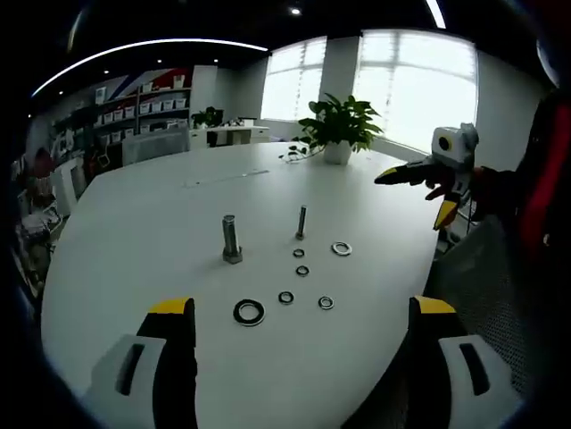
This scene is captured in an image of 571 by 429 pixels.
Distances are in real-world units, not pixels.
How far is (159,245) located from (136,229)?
0.305 feet

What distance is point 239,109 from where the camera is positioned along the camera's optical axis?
181.06 inches

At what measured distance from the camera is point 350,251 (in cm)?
30.9

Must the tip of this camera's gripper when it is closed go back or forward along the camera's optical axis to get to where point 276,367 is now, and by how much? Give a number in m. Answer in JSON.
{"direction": "forward", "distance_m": 0.020}

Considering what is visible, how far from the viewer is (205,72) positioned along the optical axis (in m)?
3.769

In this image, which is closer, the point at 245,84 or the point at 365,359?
the point at 365,359

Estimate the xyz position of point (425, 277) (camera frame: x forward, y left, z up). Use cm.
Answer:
(26.3, -22.1, -10.3)

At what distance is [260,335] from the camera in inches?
6.50

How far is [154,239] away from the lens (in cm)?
26.1

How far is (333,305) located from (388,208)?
1.269ft

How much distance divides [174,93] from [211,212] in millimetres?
5534

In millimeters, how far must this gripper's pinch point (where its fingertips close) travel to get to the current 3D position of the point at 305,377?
91

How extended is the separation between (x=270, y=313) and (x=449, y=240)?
4.499 ft

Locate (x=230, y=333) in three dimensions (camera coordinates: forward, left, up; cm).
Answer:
(16.0, 7.0, -12.0)

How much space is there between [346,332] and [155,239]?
1.083ft

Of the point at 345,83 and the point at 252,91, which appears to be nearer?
the point at 345,83

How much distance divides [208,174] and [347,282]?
1.801 feet

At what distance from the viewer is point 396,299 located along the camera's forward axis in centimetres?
22.1

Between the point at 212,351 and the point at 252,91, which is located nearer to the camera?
the point at 212,351

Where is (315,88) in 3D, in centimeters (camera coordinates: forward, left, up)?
(282.6, -31.1, 234.1)

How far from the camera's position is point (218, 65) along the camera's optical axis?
12.809 ft

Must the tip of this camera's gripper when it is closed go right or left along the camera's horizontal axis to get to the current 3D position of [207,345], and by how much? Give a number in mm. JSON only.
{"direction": "left", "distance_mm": 95}

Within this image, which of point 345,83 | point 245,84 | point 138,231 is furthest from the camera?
point 245,84

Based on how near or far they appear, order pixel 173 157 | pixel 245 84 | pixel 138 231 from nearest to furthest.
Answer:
pixel 138 231 → pixel 173 157 → pixel 245 84

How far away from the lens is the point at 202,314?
6.78 inches

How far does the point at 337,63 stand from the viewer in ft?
7.243

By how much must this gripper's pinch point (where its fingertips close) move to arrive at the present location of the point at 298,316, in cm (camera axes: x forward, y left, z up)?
(7.7, 0.3, -5.2)
